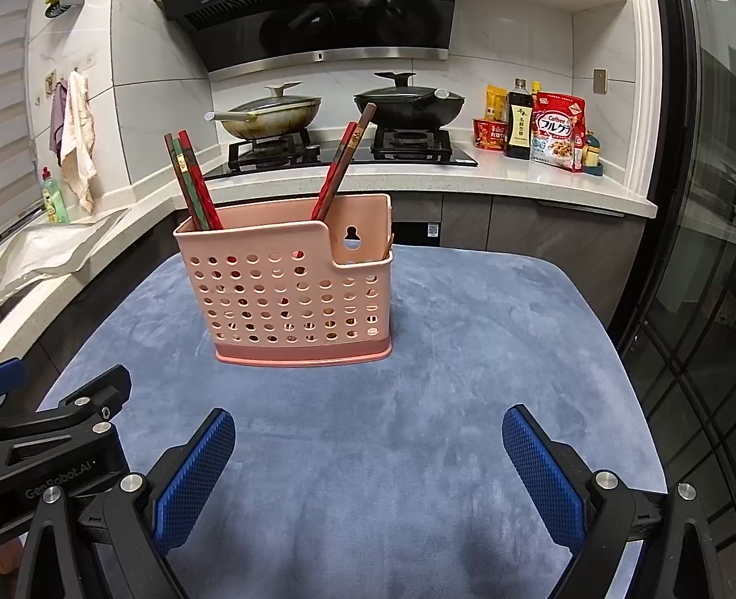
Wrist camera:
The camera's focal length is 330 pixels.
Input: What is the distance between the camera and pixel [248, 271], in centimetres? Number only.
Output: 26.2
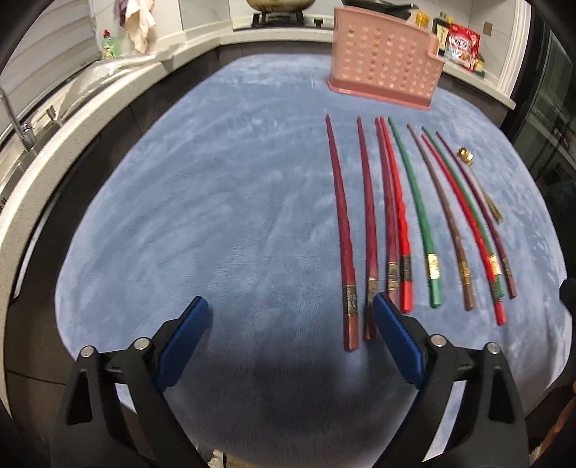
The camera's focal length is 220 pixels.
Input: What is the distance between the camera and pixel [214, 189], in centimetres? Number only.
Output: 17.5
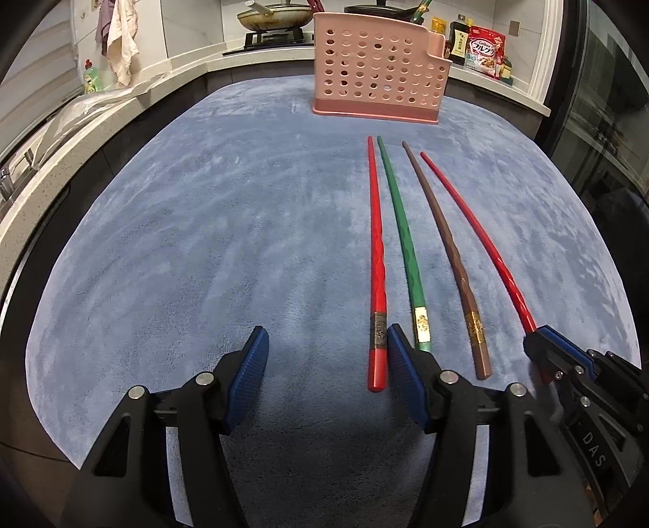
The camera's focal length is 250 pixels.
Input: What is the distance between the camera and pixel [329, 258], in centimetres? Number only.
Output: 15.1
